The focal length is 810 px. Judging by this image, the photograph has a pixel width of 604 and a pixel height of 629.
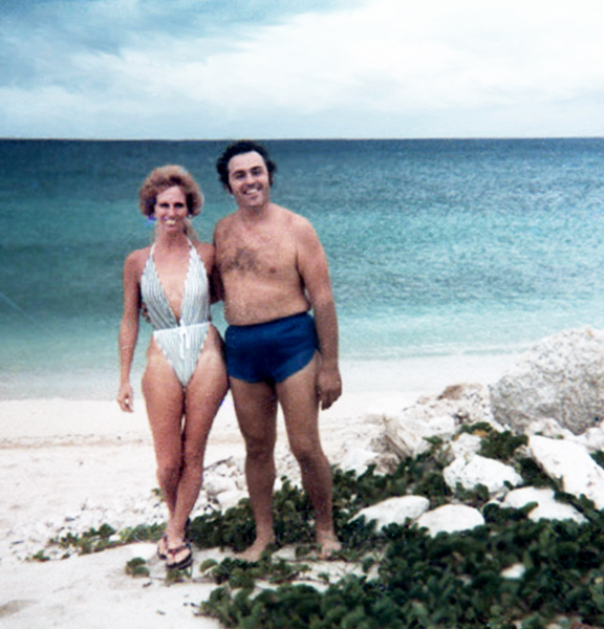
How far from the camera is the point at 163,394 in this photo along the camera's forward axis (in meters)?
4.54

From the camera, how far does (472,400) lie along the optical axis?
25.5ft

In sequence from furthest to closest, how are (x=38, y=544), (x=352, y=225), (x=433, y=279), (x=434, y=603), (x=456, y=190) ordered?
1. (x=456, y=190)
2. (x=352, y=225)
3. (x=433, y=279)
4. (x=38, y=544)
5. (x=434, y=603)

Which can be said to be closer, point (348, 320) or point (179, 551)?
point (179, 551)

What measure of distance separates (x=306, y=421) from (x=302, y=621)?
42.3 inches

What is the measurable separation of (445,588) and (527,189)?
36766mm

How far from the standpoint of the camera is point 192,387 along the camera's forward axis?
4539 millimetres

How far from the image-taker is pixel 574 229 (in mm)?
26891

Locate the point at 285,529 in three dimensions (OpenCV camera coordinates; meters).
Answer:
(-0.10, 1.32, 4.93)

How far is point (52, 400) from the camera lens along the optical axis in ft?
36.1

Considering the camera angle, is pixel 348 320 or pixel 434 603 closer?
pixel 434 603

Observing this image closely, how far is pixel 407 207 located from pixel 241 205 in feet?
91.1

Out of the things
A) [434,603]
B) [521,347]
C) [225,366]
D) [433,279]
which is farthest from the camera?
[433,279]

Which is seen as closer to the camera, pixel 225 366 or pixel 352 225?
pixel 225 366

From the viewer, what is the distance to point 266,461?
472 centimetres

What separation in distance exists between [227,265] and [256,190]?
17.6 inches

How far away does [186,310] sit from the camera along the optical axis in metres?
4.53

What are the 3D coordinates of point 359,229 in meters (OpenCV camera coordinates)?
(1.86, -2.78, 26.28)

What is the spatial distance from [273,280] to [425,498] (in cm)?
171

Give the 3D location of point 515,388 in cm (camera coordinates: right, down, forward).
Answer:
(160, 55, 605)

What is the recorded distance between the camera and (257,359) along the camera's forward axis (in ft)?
14.4

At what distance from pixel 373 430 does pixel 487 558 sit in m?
3.33

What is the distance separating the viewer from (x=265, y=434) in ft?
15.2
